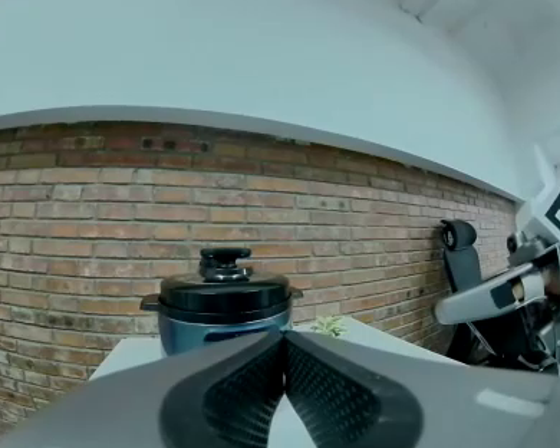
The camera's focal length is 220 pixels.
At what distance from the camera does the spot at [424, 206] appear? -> It's roughly 1.040m from the lens.
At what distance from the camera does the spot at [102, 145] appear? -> It's roughly 0.581m from the lens.
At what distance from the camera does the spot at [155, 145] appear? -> It's roughly 0.642m from the lens.
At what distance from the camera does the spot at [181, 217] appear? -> It's roughly 0.651m from the lens.
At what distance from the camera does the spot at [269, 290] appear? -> It's roughly 0.327m from the lens.
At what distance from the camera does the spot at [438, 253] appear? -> It's roughly 1.047m from the lens.
